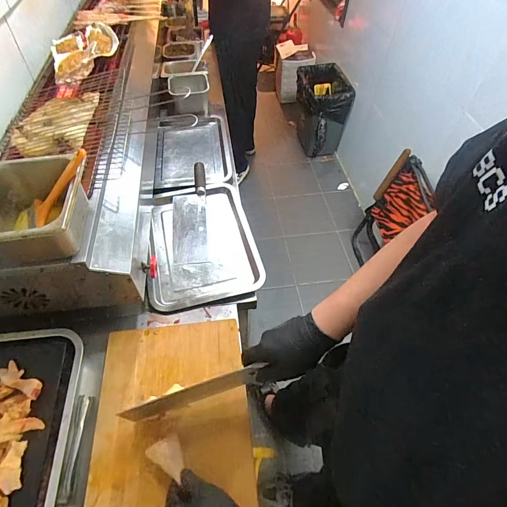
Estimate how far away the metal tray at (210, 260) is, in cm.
83.7
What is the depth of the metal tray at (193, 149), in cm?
105.9
